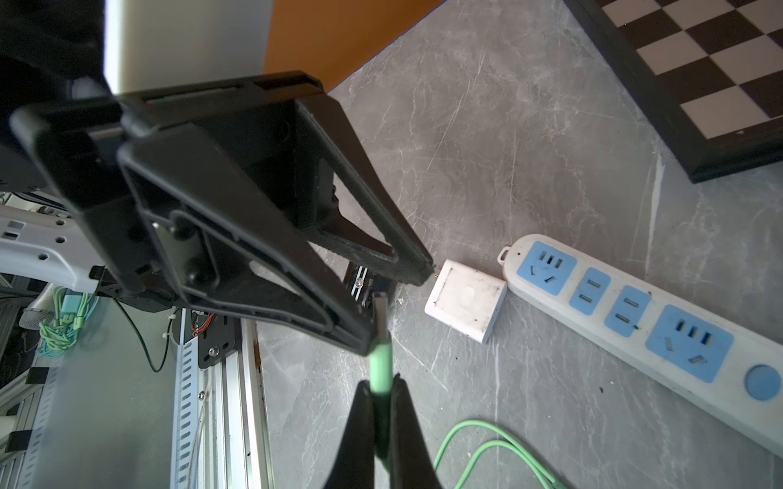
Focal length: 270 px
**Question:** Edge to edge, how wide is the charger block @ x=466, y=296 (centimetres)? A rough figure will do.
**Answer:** 6 cm

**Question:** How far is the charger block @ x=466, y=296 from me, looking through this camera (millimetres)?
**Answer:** 243 mm

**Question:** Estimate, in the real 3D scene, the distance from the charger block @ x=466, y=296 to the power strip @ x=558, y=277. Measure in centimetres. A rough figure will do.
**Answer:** 7 cm

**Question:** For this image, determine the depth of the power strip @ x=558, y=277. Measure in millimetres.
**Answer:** 221 mm

